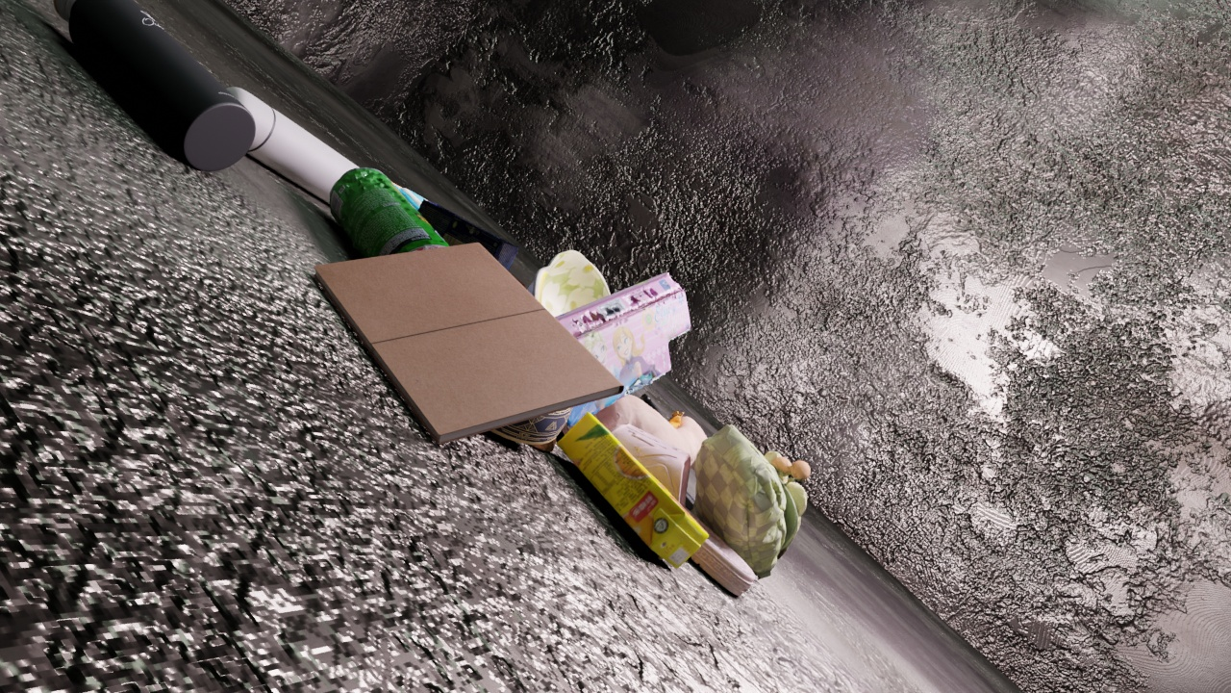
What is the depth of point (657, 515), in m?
0.79
